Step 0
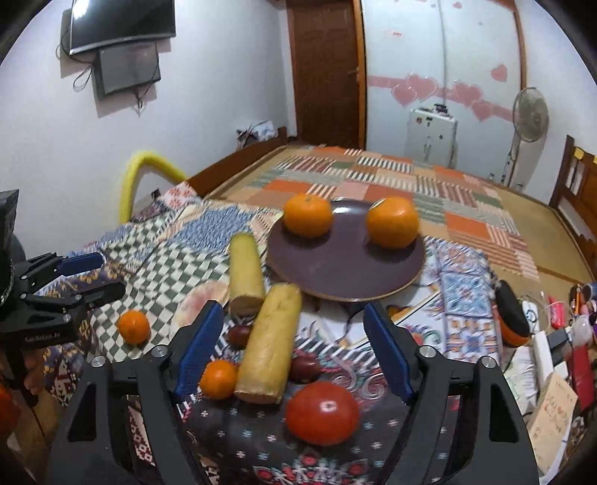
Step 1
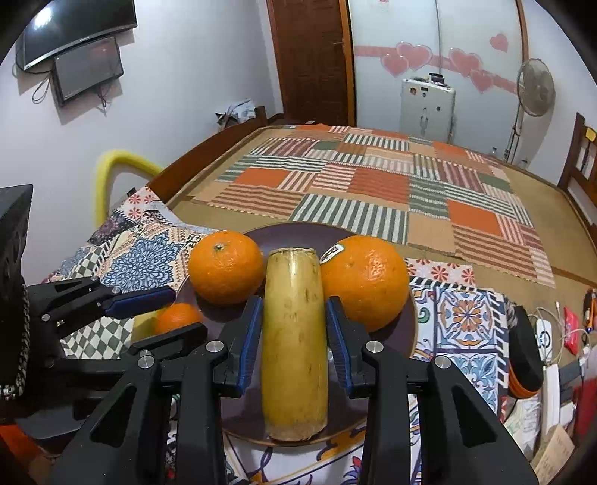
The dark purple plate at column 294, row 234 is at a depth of 22cm.
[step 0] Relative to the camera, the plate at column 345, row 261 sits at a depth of 26cm.
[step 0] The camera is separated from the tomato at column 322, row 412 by 11cm.
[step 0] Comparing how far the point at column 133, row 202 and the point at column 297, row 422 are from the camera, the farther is the point at column 133, row 202.
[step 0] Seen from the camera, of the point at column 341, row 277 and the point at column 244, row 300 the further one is the point at column 341, row 277.
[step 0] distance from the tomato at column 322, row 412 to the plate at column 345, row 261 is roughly 18cm
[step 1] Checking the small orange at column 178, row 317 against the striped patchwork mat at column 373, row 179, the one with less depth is the small orange.
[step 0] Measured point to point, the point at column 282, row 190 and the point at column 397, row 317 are 74cm apart.
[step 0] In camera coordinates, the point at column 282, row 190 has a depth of 87cm.
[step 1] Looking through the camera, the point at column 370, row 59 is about 127cm away.
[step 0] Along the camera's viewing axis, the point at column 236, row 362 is 18cm out.
